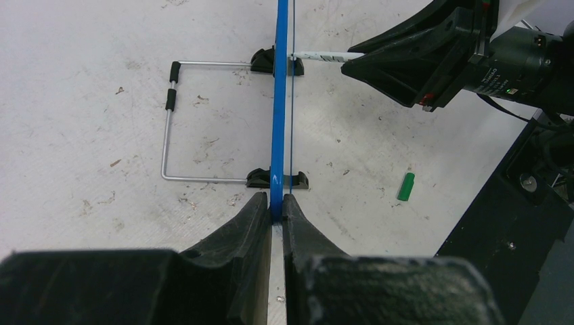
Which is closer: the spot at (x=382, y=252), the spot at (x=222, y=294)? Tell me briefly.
Looks like the spot at (x=222, y=294).
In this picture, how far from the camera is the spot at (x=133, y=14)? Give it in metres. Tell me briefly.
0.388 m.
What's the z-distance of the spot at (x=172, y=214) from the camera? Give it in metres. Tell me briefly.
About 0.323 m.
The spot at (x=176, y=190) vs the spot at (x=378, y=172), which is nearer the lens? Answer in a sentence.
The closer one is the spot at (x=176, y=190).
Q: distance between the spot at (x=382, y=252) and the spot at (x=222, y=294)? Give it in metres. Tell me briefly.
approx 0.348 m
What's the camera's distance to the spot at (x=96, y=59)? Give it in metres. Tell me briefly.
0.358 m or so.
